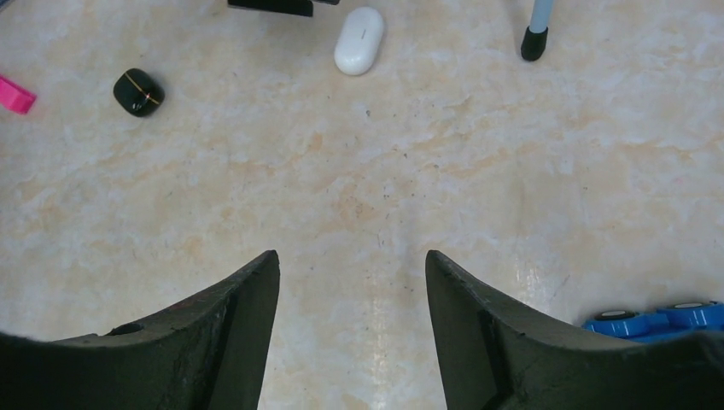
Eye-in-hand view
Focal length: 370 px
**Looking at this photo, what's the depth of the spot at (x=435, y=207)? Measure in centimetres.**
32.2 cm.

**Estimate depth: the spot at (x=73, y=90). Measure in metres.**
0.439 m.

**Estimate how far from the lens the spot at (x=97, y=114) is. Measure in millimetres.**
424 mm.

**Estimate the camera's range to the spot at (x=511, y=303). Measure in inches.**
3.7 in.

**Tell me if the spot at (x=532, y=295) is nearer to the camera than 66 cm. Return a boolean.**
True

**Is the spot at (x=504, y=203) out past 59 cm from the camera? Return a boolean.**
False

